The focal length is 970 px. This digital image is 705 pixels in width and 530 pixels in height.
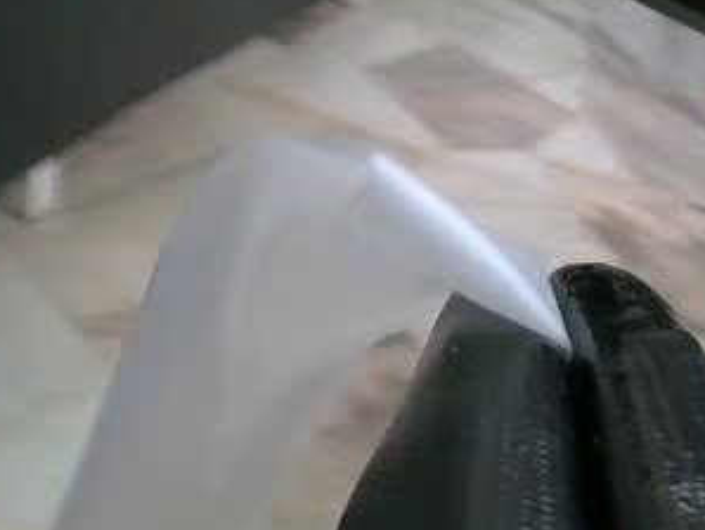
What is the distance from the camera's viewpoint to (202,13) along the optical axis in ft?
2.952

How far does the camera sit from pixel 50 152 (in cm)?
84.0

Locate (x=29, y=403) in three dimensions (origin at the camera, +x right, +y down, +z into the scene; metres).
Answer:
(-0.295, 0.126, 0.927)

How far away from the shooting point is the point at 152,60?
878 millimetres

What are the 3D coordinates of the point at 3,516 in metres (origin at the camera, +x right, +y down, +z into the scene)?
(-0.299, 0.217, 0.876)

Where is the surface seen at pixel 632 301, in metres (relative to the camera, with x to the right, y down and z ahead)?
(0.024, 0.003, 0.079)

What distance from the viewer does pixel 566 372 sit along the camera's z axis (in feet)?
0.244

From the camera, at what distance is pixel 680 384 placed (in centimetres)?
6.7

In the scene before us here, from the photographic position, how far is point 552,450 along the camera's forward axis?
63 mm

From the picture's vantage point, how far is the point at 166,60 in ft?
2.944

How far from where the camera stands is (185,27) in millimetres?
893

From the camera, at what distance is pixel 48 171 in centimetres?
101.2
